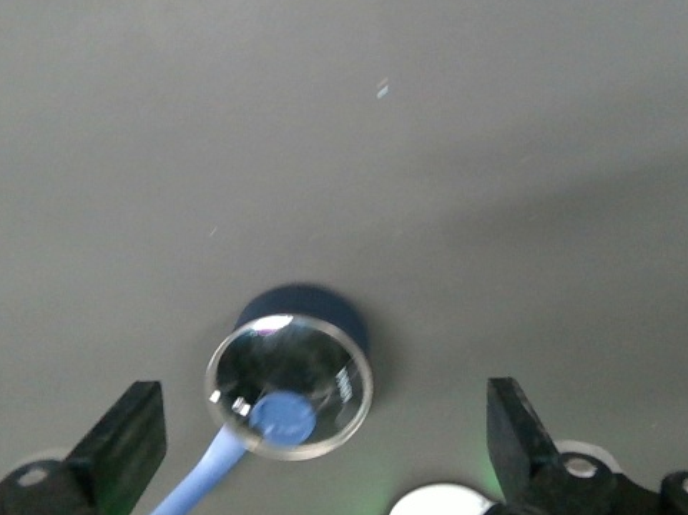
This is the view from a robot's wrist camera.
The small dark blue pan located at column 293, row 378 lies ahead of the gripper tips, along the gripper axis, by 389 mm.
Relative to the gripper, the small dark blue pan located at column 293, row 378 is on the left.
